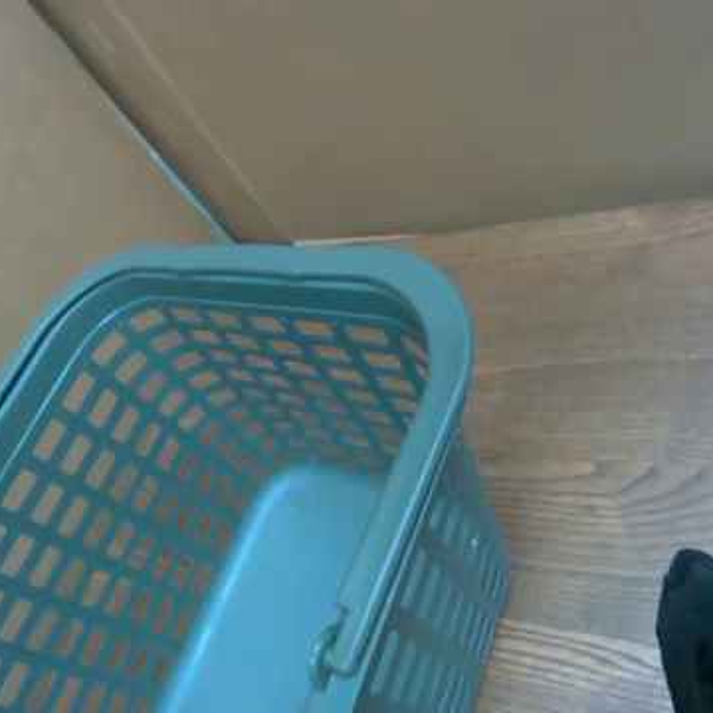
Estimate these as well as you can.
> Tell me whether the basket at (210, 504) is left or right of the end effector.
Hmm, left.
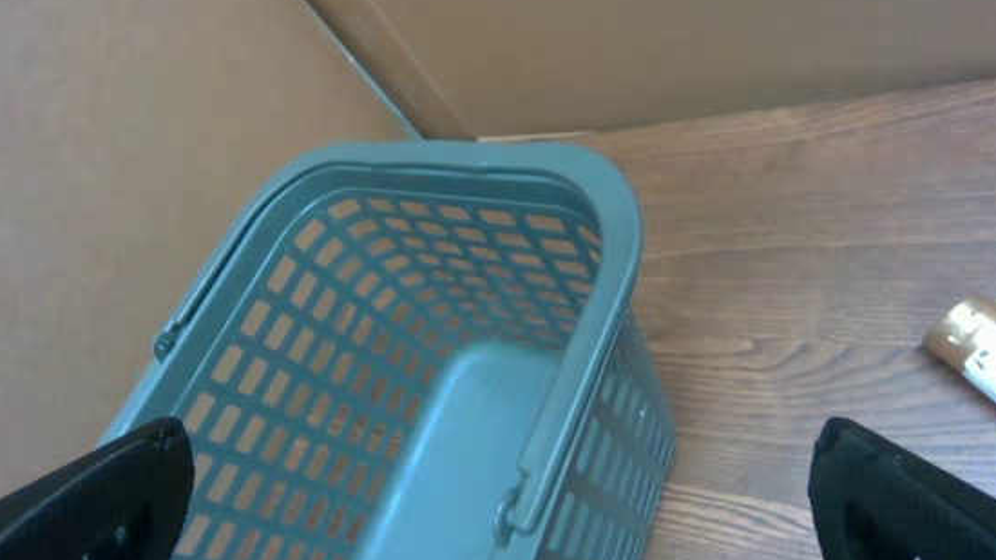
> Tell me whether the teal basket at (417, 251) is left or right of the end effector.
Hmm, left.
